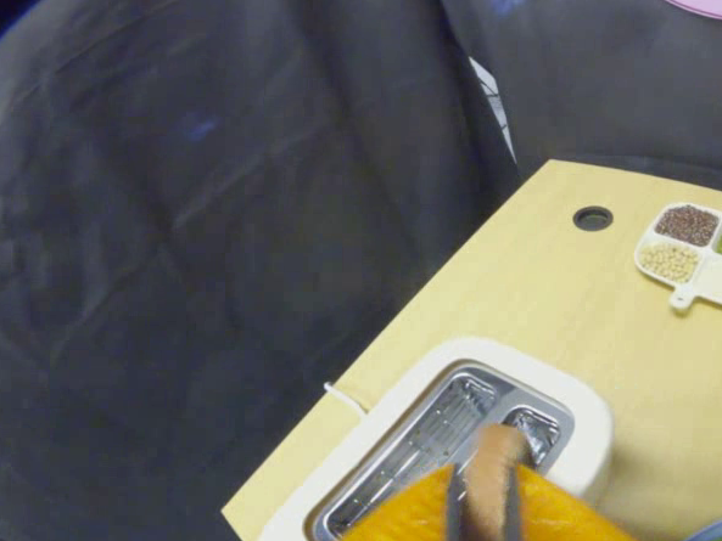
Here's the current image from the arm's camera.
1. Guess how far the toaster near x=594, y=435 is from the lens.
~0.125 m
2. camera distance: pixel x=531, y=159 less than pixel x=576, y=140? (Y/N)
N
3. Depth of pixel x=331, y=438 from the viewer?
~0.381 m
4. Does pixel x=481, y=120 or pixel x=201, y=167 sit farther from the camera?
pixel x=481, y=120
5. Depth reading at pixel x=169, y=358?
~0.544 m
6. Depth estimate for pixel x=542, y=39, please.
~0.461 m
